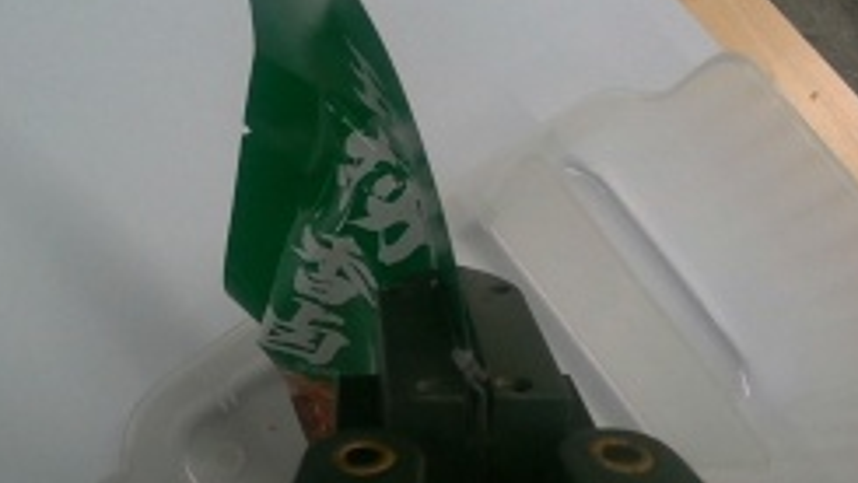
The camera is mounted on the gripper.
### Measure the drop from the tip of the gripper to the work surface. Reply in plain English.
The tool tip's height over the work surface is 18.4 centimeters.

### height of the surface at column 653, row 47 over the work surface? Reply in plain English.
Measured up from the work surface, the surface at column 653, row 47 is at 0.0 centimeters.

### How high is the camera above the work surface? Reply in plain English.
The lens's height over the work surface is 29.2 centimeters.

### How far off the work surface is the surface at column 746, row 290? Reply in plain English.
Measured up from the work surface, the surface at column 746, row 290 is at 1.9 centimeters.

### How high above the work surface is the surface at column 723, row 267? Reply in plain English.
Measured up from the work surface, the surface at column 723, row 267 is at 1.7 centimeters.

